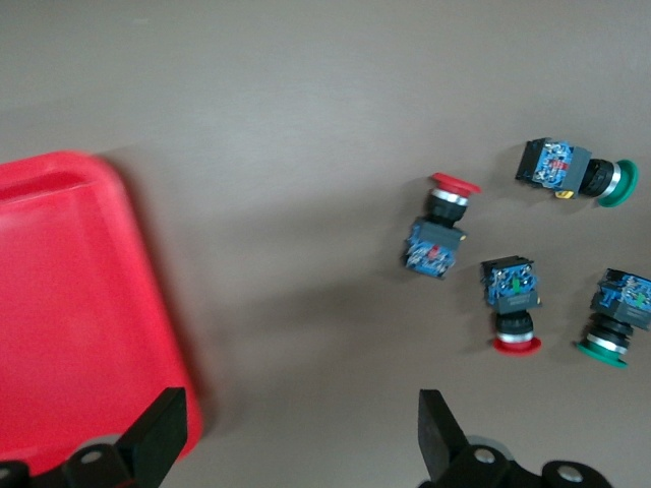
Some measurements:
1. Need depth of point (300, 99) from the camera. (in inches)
~12.1 inches
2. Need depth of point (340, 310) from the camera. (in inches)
~13.5 inches
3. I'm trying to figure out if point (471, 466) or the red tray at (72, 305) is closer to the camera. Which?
Point (471, 466)
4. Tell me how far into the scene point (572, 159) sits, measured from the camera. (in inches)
~11.7 inches
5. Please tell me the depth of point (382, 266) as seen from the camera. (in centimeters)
~33.8 centimeters
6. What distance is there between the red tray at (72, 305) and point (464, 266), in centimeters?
~33.6 centimeters
